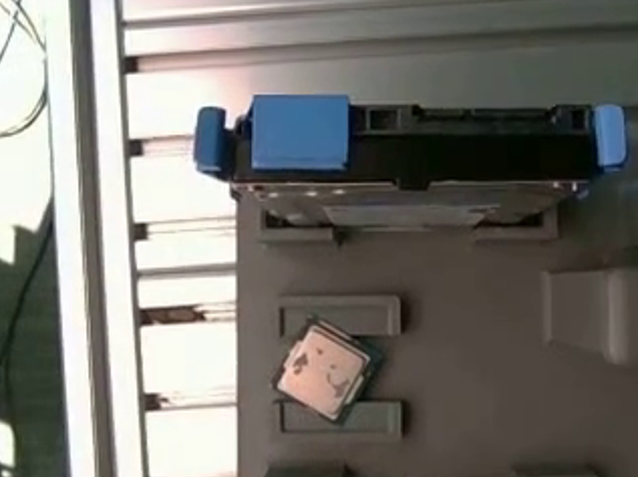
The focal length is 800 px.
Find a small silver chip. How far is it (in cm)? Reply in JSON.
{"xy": [323, 375], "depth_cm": 35.2}
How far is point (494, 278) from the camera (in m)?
0.368
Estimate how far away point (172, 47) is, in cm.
37.6
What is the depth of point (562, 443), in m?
0.368
